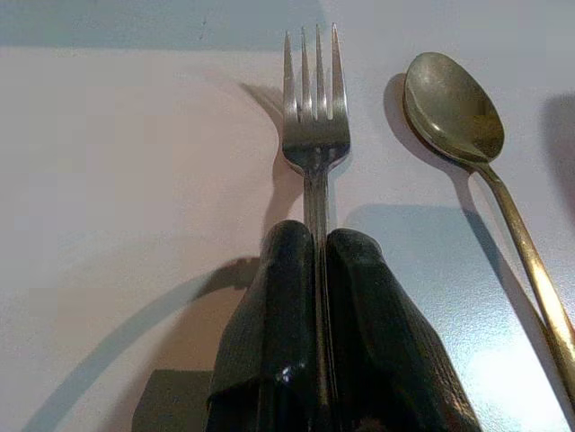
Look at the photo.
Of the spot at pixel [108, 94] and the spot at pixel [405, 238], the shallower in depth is the spot at pixel [405, 238].
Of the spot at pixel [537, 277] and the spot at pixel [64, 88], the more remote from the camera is the spot at pixel [64, 88].
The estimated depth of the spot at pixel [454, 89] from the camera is 14.7 centimeters.
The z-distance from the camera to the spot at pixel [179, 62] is 15.7 centimeters.
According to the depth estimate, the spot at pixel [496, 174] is 13.4 centimeters from the camera.
